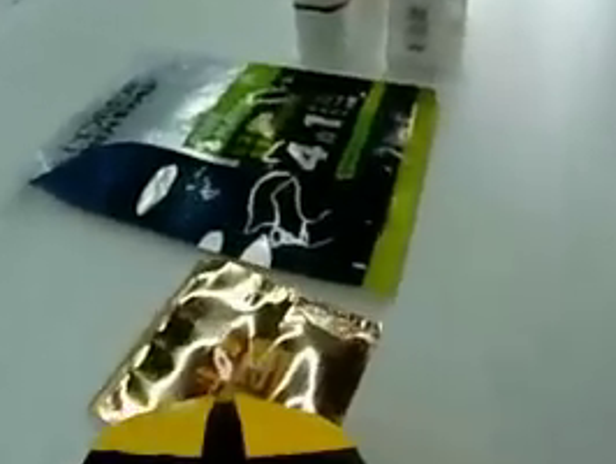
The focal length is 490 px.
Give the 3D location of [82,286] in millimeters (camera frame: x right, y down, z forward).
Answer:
(-74, 20, 151)

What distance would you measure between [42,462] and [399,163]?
0.158m

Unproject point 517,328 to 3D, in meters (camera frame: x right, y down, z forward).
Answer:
(0.066, 0.031, 0.143)

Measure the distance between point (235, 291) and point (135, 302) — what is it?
0.105ft

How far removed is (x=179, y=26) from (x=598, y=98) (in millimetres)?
258

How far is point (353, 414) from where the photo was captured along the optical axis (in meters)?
0.126

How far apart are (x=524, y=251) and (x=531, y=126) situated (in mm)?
80

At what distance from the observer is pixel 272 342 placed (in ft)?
0.458

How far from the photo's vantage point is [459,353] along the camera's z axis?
0.138 m

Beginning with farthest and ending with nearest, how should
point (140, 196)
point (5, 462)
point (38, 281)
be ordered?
point (140, 196), point (38, 281), point (5, 462)

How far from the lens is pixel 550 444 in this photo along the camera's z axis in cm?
11.7

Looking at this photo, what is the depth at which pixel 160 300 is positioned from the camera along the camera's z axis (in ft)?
0.488

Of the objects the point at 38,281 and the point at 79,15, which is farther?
the point at 79,15

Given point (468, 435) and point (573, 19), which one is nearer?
point (468, 435)

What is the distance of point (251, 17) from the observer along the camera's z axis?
29.0 cm

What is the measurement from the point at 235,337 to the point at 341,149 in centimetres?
8.8

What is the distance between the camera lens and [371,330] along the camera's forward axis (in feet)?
0.471

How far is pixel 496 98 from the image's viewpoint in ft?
0.746

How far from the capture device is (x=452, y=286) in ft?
0.505

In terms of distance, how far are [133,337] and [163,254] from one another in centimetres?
3.3

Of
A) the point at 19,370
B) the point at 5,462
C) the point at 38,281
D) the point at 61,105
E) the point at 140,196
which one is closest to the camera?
the point at 5,462

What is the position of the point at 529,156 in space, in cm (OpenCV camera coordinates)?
(9.8, -3.0, 19.8)

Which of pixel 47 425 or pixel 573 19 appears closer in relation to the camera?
pixel 47 425
